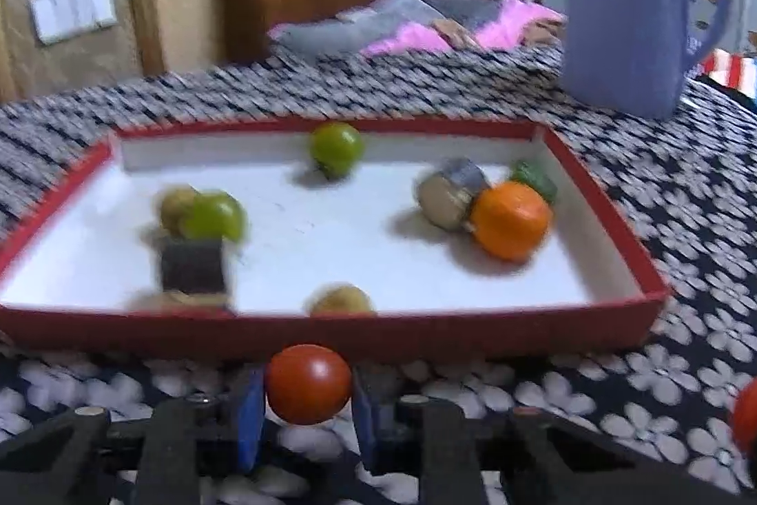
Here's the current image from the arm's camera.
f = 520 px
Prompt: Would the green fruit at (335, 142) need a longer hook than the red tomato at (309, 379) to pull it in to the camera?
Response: yes

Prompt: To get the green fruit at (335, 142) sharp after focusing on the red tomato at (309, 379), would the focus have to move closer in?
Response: no

